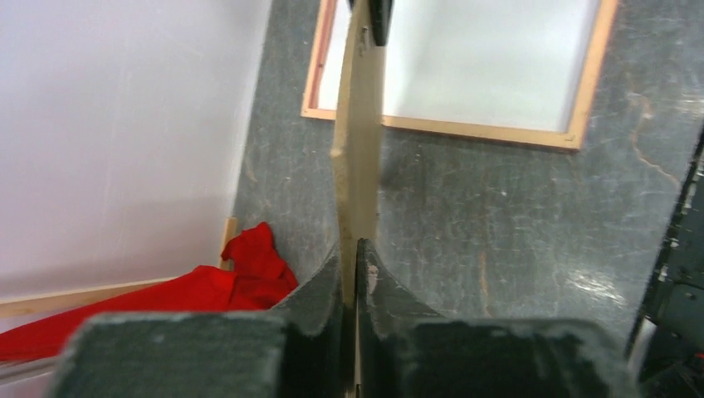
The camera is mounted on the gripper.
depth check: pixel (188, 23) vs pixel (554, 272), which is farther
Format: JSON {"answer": "pixel (188, 23)"}
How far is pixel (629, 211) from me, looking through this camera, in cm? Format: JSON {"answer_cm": 37.1}
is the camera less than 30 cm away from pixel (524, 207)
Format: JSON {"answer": false}
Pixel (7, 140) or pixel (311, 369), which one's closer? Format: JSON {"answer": "pixel (311, 369)"}
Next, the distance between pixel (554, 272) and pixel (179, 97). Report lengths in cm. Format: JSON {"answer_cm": 67.2}
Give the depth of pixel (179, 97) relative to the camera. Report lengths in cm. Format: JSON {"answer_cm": 66.4}
